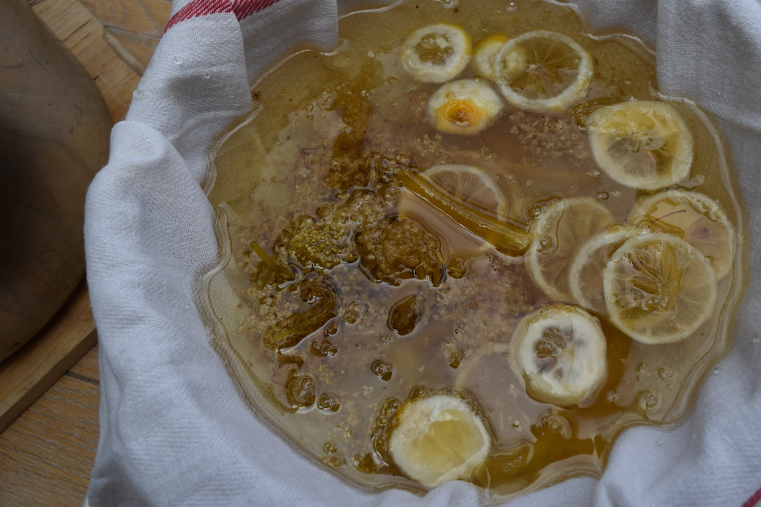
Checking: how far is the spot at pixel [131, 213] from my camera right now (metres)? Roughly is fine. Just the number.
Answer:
0.27
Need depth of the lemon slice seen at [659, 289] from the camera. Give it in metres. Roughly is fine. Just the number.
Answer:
0.31
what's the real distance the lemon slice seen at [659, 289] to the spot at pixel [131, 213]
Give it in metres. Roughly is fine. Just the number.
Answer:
0.23
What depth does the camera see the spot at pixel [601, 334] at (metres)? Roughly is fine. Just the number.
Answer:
0.31
